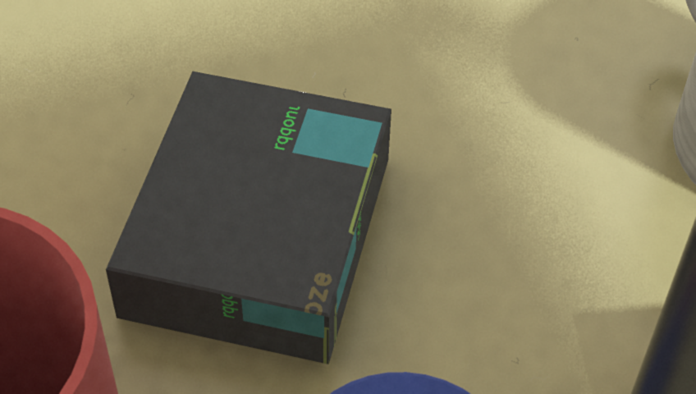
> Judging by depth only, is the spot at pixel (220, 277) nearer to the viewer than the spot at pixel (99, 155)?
yes
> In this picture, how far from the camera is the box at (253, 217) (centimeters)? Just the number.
44.2
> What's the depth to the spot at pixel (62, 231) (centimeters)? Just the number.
47.5
